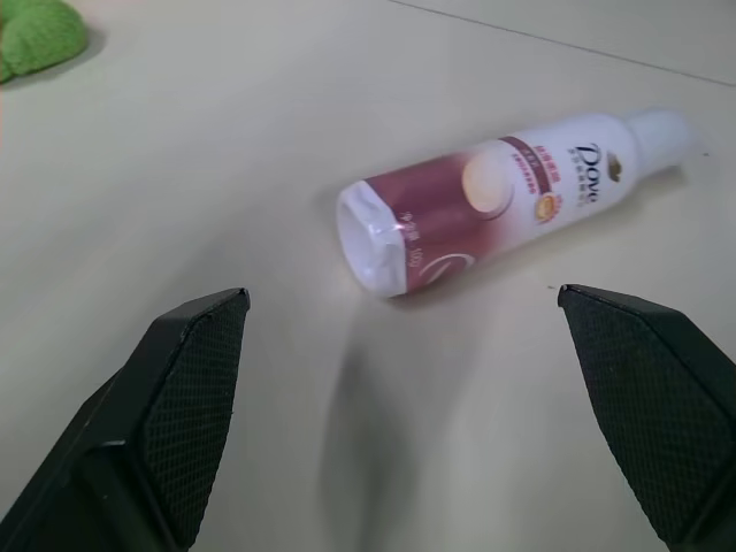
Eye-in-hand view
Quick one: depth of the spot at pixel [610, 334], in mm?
About 83 mm from the camera.
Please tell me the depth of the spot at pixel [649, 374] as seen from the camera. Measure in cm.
Roughly 7.2 cm from the viewpoint.
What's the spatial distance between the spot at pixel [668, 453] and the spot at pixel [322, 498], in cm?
8.8 cm or so.
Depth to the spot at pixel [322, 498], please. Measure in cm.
Estimated at 12.5 cm.
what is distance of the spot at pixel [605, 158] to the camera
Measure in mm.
Approximately 179 mm.
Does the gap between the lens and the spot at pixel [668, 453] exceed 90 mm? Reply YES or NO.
NO
